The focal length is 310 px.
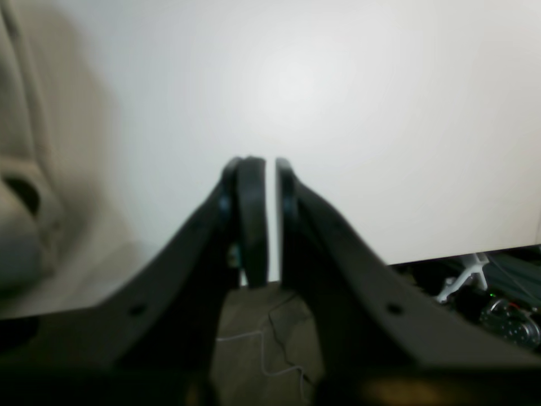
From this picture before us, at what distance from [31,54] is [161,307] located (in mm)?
158

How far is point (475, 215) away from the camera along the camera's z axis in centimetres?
35.2

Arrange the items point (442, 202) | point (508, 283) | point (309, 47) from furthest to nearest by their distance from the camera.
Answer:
1. point (508, 283)
2. point (442, 202)
3. point (309, 47)

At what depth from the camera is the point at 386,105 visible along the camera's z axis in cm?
25.6

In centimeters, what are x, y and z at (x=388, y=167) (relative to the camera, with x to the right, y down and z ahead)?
(10.4, -3.2, 27.3)

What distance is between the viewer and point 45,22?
146 mm

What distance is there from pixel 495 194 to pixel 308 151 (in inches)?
10.62

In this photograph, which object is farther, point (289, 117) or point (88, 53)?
point (289, 117)

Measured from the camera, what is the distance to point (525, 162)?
377mm

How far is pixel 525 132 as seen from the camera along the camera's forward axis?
36.3cm

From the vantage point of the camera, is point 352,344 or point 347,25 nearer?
point 352,344

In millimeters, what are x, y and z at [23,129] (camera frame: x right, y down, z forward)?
(-121, -36, 150)

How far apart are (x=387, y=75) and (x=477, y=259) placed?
48.2 centimetres

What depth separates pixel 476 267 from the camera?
57.4 centimetres

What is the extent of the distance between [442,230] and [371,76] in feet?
0.611

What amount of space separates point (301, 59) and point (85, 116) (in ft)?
0.458

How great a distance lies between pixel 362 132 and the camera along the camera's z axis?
0.250m

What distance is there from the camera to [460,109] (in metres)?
0.300

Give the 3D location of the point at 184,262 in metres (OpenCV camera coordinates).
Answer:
(-0.020, 0.014, 0.072)

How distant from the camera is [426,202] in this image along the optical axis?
0.307m

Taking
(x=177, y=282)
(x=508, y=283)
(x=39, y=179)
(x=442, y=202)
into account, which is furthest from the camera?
(x=508, y=283)

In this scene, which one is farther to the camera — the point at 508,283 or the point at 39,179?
the point at 508,283

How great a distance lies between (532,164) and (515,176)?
37mm
